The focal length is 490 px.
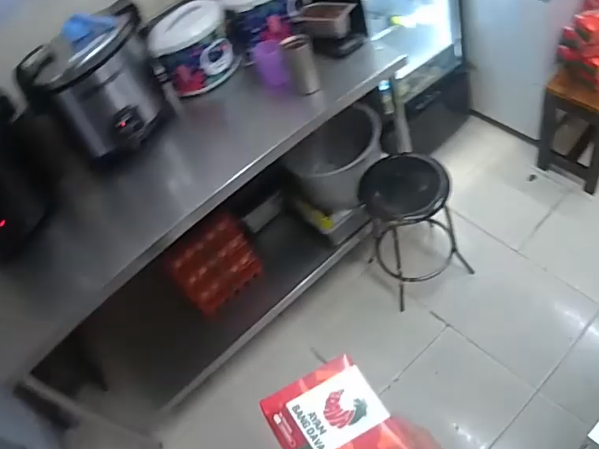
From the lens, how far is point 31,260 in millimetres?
1205

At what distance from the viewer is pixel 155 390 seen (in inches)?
70.60

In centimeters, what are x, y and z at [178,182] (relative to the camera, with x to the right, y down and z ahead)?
(-39.2, -12.5, 151.9)

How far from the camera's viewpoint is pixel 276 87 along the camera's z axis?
4.778ft

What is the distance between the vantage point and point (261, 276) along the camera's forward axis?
6.028 ft

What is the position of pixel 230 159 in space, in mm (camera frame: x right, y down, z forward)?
(-222, -199, 1526)

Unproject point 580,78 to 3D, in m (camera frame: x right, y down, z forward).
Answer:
(0.992, -0.527, 1.470)

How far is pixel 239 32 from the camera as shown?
4.760 feet

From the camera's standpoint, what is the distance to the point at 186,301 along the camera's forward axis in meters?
1.747

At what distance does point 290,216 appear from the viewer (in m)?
1.853

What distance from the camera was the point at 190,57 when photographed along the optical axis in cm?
143.5

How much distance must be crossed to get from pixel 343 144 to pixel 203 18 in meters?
0.679

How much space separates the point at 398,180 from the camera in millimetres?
1479

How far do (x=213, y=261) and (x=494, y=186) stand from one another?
1137 millimetres
